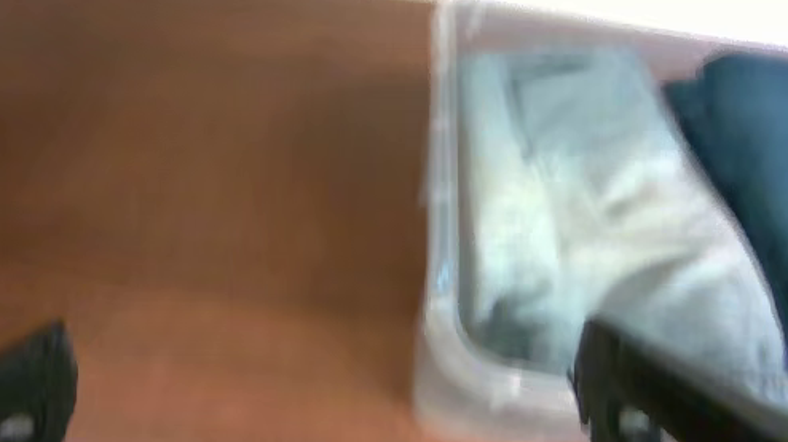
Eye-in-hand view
Operator: How far left or right of the fingertips is the light jeans at [584, 195], in centimetres?
Robot: Right by 14.8 centimeters.
Operator: How far in front of the end effector tip, along its axis, is the light jeans at [584, 195], in centimetres?
Robot: 18.9 centimeters.
